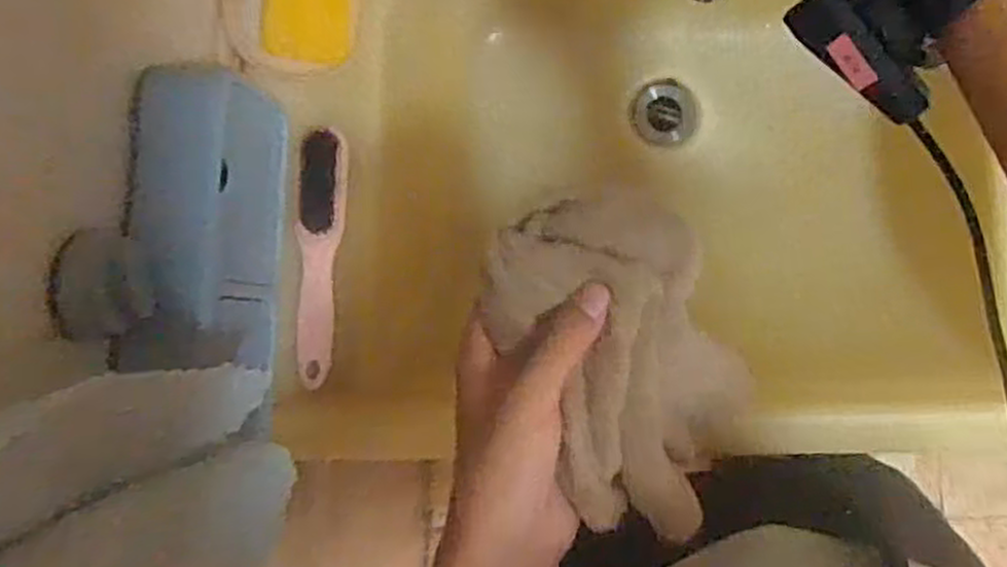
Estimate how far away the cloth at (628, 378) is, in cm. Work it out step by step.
Endpoints: (557, 201), (690, 536)
Physical size ≈ 17.1 cm
Size in the image = √((690 − 557)² + (536 − 201)²) = 360 px
Focal length ≈ 820 px
Depth = focal length × physical size / size in the image = 820 × 17.1 / 360 = 39.0 cm
